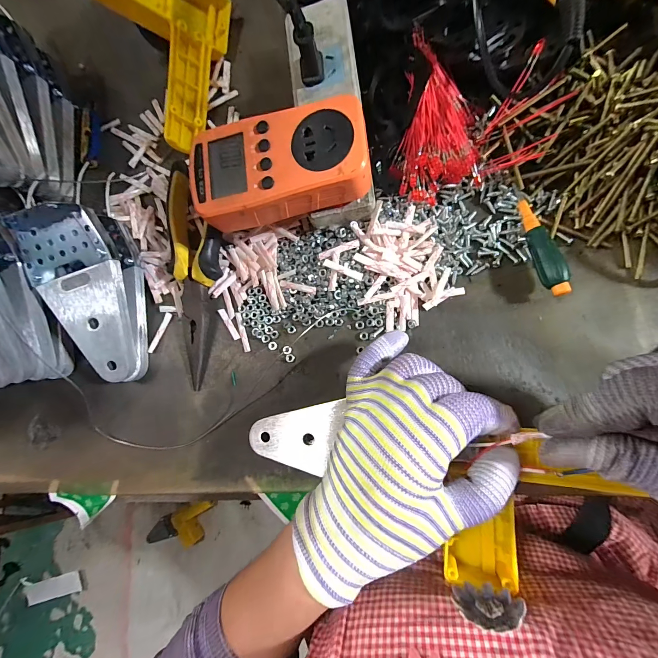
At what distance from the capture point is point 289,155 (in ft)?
0.705

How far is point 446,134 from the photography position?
247 millimetres

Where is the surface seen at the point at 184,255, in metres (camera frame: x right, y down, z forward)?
(-0.123, -0.062, 0.268)

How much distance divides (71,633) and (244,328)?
144.8cm

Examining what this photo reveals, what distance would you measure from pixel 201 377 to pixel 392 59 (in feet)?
0.983

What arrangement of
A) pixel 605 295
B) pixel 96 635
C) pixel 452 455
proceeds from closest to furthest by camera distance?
pixel 452 455
pixel 605 295
pixel 96 635

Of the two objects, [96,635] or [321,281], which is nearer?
[321,281]

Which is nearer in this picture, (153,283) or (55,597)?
(153,283)

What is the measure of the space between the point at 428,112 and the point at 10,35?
0.349 metres

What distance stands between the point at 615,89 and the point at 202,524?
4.143 ft

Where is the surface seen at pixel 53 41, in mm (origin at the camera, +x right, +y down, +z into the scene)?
(-284, -296, 331)

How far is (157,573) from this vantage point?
39.85 inches

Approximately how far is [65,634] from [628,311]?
1711 millimetres

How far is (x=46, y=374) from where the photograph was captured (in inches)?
10.70

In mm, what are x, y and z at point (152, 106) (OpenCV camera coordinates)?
(-173, -217, 313)

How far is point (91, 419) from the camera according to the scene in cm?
26.6

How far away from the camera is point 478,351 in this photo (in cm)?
24.5

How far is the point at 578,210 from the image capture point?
0.242 meters

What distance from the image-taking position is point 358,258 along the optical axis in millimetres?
250

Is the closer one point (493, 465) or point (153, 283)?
point (493, 465)

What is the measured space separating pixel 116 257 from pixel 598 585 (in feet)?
1.322

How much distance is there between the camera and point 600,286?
0.238 m

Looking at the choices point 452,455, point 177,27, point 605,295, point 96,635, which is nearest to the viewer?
point 452,455
